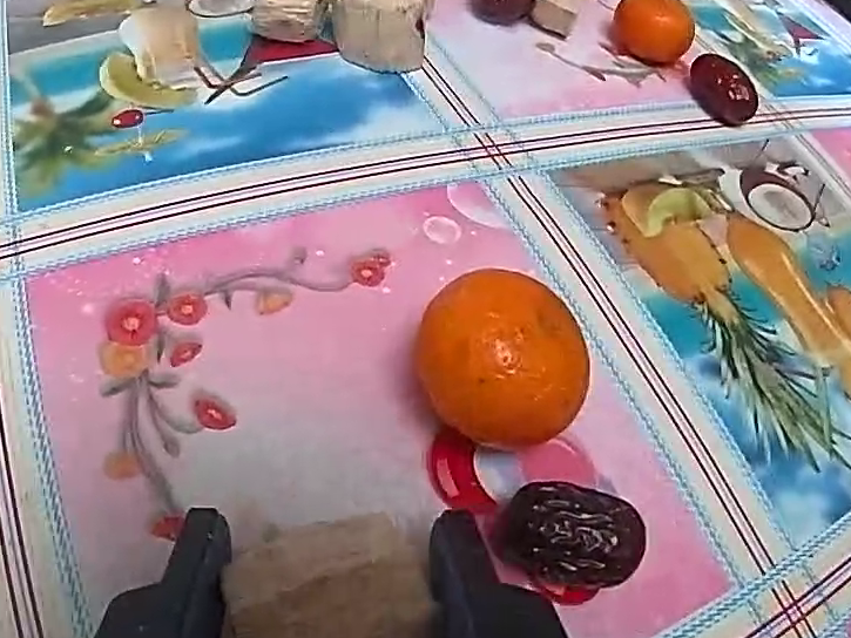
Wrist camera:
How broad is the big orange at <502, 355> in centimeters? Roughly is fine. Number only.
3

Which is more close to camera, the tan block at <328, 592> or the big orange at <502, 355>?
tan block

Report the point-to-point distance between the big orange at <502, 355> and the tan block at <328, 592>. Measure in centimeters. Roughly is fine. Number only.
5

